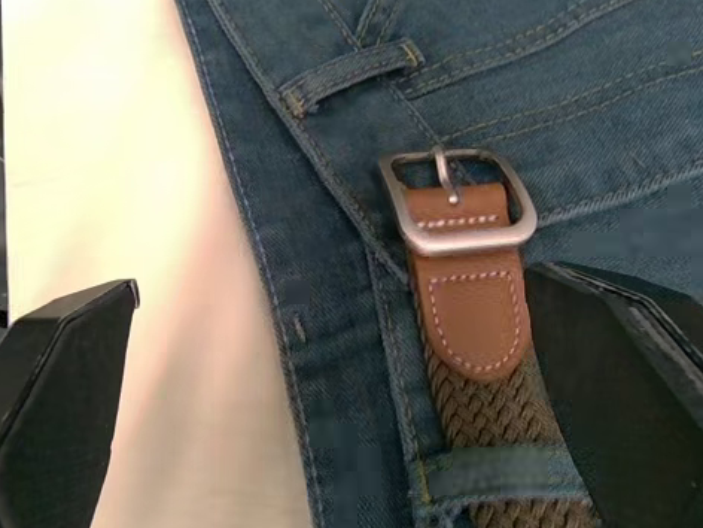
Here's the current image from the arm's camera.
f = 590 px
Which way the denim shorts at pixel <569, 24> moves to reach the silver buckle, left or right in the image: left.
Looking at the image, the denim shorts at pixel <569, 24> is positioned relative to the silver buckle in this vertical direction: up.
